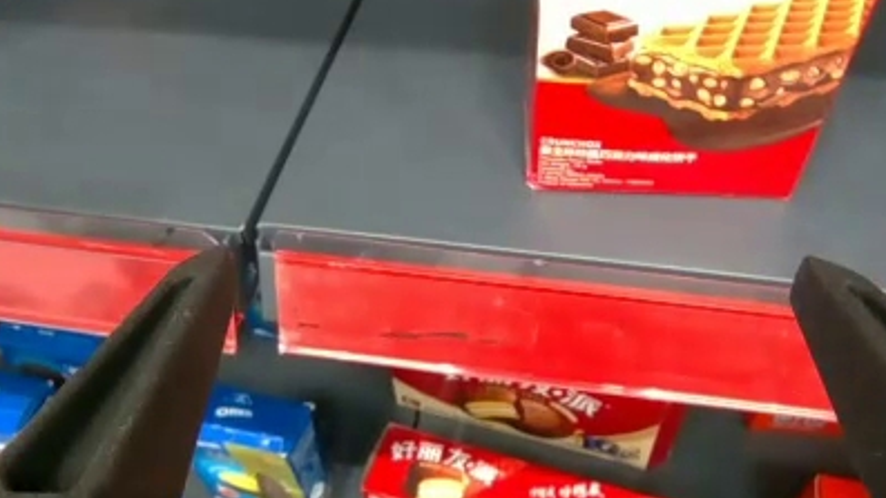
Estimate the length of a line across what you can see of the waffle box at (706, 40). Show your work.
Actual size ≈ 9.7 cm
Edges: (536, 34), (853, 47)
Size in pixels = √((853 − 536)² + (47 − 34)²) = 317 px
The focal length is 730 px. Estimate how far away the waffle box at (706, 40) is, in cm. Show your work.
Distance from the camera = focal length × actual size / size in pixels = 730 × 9.7 / 317 = 22.3 cm
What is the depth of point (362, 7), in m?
0.361
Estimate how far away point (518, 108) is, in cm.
30.9
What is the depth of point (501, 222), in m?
0.267
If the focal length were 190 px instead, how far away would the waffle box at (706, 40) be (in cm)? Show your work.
Distance from the camera = focal length × actual size / size in pixels = 190 × 9.7 / 317 = 5.8 cm
